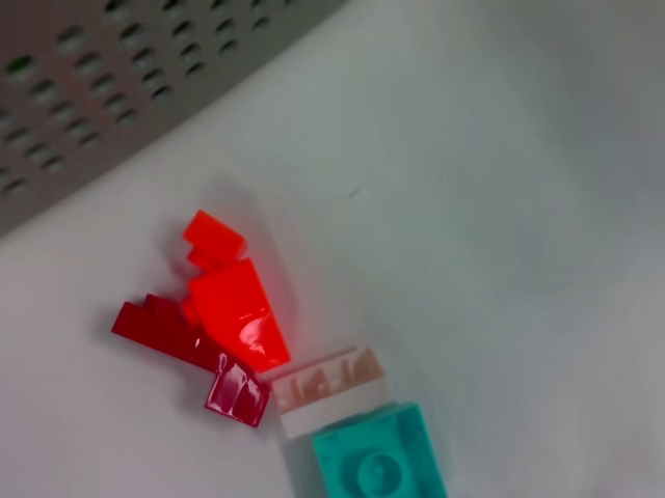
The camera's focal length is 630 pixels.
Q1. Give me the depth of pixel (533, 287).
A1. About 0.197 m

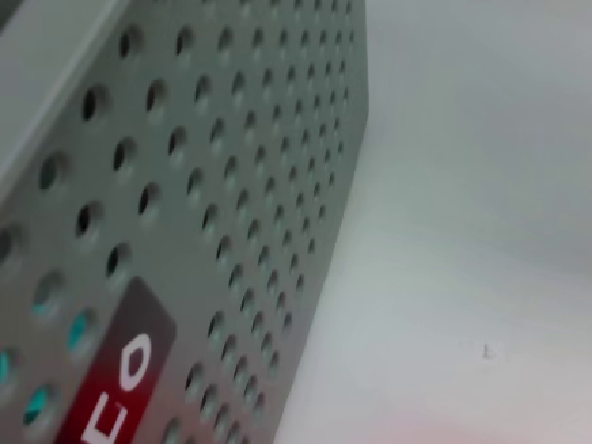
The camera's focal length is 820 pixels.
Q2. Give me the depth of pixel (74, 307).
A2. About 0.102 m

